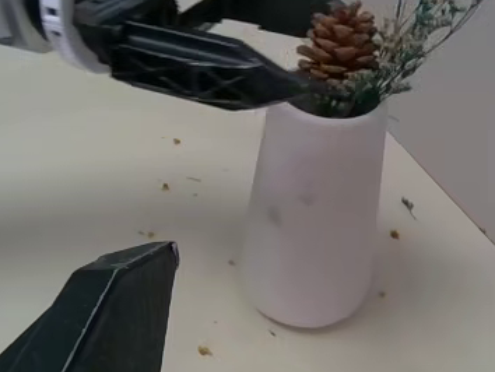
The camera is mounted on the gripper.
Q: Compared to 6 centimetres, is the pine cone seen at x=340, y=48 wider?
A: no
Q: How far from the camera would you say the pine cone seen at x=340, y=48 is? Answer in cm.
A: 24.5 centimetres
